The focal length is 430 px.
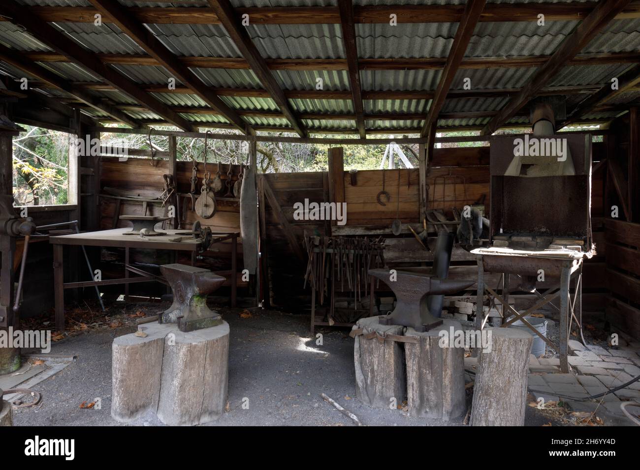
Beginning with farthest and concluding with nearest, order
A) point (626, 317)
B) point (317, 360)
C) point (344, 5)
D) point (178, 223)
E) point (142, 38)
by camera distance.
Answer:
point (178, 223)
point (626, 317)
point (317, 360)
point (142, 38)
point (344, 5)

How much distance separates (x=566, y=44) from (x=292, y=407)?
14.1 feet

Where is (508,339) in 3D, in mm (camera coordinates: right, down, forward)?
(1457, 807, 3311)

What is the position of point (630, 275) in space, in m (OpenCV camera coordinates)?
(4.50, 0.59, 6.22)

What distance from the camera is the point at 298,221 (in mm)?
7207

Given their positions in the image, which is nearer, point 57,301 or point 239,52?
point 239,52

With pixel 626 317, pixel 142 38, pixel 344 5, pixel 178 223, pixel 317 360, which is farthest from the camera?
pixel 178 223

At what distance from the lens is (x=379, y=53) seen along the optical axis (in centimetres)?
457

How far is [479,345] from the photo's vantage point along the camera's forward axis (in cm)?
350

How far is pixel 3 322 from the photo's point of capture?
14.6ft

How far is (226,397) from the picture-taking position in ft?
12.4

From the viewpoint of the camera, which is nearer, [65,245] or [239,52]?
[239,52]

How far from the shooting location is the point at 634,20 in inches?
152

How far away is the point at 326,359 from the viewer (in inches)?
201

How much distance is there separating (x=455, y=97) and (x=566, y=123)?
214 centimetres

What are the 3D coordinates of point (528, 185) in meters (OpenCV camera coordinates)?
(2.89, -0.69, 5.95)

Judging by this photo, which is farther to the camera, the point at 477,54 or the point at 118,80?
the point at 118,80

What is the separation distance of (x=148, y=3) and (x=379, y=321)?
3.61m

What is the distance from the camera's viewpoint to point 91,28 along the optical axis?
4379mm

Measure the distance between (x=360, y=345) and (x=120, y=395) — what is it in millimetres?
2082

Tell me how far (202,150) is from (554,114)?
10.2m

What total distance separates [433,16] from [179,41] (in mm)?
2593

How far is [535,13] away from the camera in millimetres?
3617
